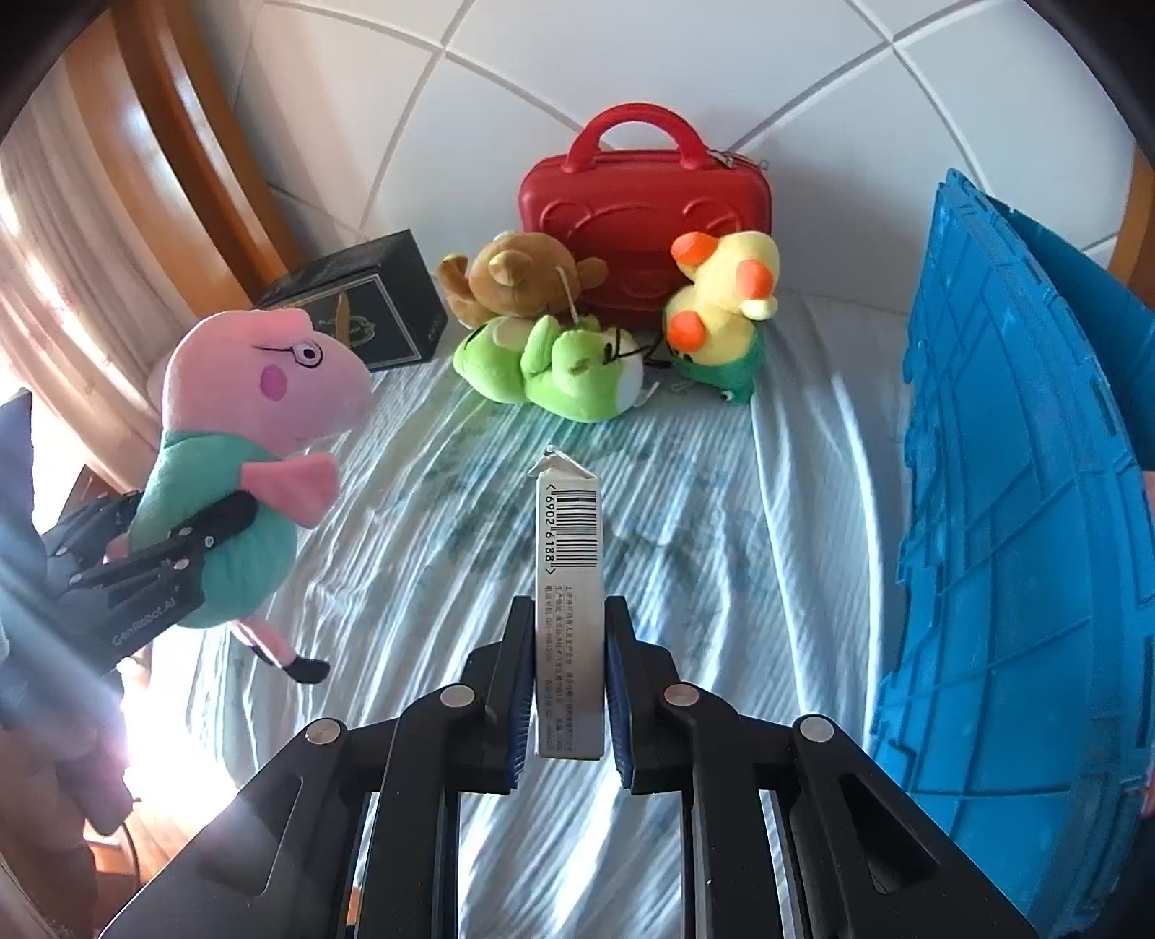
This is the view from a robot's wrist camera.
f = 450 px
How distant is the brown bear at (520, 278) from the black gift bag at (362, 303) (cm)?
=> Roughly 25.6 centimetres.
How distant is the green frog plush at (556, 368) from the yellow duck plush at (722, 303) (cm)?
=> Roughly 17.1 centimetres.
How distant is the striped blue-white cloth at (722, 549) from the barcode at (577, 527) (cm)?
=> Roughly 32.2 centimetres.
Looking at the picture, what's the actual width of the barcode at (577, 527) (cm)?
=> Roughly 1.1 centimetres.
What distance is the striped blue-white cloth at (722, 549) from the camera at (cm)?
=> Roughly 40.2 centimetres.
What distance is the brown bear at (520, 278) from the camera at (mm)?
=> Roughly 402 millimetres.
